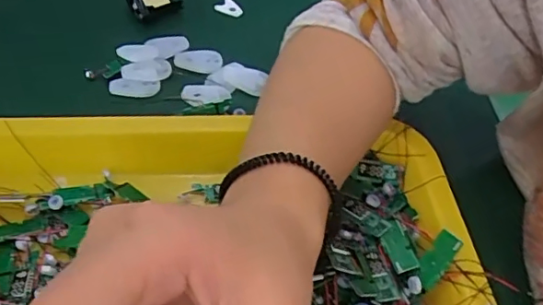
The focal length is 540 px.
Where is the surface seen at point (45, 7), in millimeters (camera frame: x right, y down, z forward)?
(-237, -152, 546)

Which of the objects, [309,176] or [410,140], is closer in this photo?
[309,176]

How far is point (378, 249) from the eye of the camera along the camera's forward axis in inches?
11.59

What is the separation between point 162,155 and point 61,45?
0.34m

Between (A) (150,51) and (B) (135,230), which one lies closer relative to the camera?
(B) (135,230)

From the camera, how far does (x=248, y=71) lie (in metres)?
0.40

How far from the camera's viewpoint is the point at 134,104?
376mm

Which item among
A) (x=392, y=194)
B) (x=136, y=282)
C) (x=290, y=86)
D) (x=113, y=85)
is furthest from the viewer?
(x=113, y=85)

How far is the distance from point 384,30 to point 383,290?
0.14 m

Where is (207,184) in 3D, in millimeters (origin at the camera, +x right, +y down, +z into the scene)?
(-40, 20, 334)

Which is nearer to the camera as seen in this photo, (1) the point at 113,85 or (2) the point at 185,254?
(2) the point at 185,254

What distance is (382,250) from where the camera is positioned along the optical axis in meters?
0.29

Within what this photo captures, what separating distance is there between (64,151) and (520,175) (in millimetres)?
277

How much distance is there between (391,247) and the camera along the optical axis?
29.3 centimetres

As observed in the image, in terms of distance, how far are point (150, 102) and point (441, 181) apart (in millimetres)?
197

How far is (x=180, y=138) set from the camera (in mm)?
328

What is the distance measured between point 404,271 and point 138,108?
207mm

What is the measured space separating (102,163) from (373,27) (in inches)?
7.01

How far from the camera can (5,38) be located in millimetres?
576

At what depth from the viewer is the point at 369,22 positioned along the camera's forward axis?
0.30 meters

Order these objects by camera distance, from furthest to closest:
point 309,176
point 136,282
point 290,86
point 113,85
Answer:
point 113,85
point 290,86
point 309,176
point 136,282

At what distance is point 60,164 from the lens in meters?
0.32

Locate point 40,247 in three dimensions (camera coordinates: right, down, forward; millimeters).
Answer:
(-126, 52, 288)
